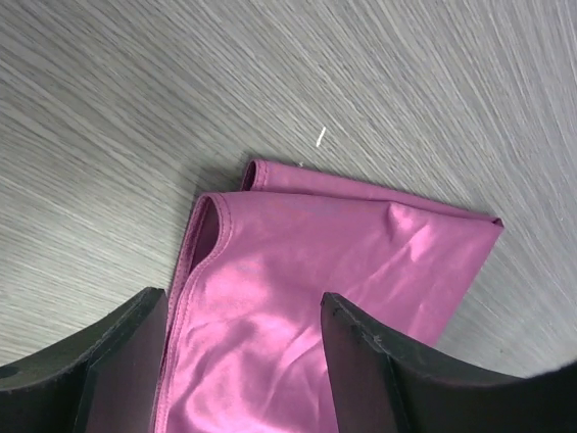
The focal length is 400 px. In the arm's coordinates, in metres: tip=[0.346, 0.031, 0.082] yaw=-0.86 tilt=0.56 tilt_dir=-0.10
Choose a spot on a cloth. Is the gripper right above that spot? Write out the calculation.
Cloth: pixel (244, 393)
Going straight down, the gripper lands at: (186, 224)
Gap right in the image ≈ 0.033 m
Gap up in the image ≈ -0.143 m
Image right, in the arm's axes = (cos(yaw), sin(yaw)) = (cos(-0.86), sin(-0.86)) = (0.652, -0.758)
Image up, in the arm's axes = (-sin(yaw), cos(yaw)) = (0.758, 0.652)
Move = gap right * image right + gap up * image up = 0.033 * (0.652, -0.758) + (-0.143) * (0.758, 0.652) = (-0.087, -0.118) m
Target = tip + move = (0.346, 0.031) + (-0.087, -0.118) = (0.259, -0.087) m
Length of the move = sqrt((-0.087)^2 + (-0.118)^2) = 0.147 m
Lined up (within 0.02 m)? 0.147 >= 0.02, so no
